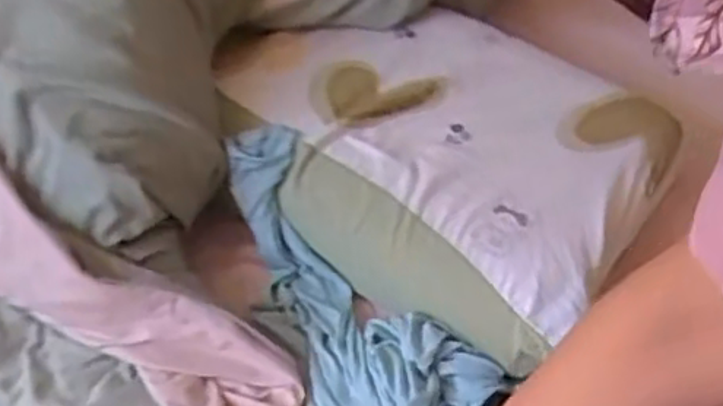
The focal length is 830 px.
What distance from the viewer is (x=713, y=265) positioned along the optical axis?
304 mm

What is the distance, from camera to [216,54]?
89.8cm

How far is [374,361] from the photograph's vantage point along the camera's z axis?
72.1 centimetres

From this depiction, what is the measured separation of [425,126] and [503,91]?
0.288 feet

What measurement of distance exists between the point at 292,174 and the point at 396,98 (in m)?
0.139

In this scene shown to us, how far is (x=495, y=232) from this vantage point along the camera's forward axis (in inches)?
29.17

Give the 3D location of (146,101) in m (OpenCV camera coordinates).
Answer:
(-0.205, -0.097, 0.787)

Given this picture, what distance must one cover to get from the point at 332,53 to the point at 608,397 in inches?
22.63

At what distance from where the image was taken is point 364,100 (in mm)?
860

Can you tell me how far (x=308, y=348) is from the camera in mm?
785

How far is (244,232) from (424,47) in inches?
11.00

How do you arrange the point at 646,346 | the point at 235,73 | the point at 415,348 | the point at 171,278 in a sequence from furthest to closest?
the point at 235,73
the point at 171,278
the point at 415,348
the point at 646,346

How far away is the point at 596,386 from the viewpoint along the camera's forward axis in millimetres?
437

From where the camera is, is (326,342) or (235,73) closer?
(326,342)

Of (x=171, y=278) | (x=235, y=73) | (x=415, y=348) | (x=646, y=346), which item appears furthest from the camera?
(x=235, y=73)

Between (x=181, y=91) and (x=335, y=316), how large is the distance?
0.916 feet

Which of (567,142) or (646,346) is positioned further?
(567,142)

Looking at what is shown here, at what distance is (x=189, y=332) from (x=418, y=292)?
21.6cm

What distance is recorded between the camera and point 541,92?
0.841 meters

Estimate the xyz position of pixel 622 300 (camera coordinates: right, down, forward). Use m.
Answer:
(0.131, 0.049, 0.417)

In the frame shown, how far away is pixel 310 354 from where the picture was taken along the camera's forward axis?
781 mm

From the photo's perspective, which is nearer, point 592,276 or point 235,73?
point 592,276

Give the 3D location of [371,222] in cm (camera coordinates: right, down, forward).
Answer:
(0.9, 1.8, 76.0)
